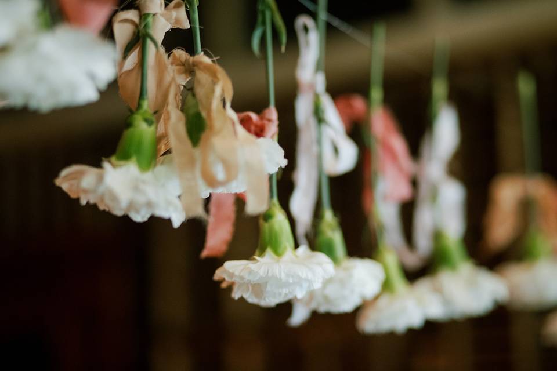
The estimated depth of the green stem at (270, 83) from the camera is 0.583 m.
The scene depth at the white carnation at (126, 190) is 0.477 m.
Comparing the point at (10, 7) and the fabric bow at (307, 131), the smaller distance from the camera belongs to the point at (10, 7).
Of the point at (129, 153) and the point at (391, 269), the one farther from the camera is the point at (391, 269).
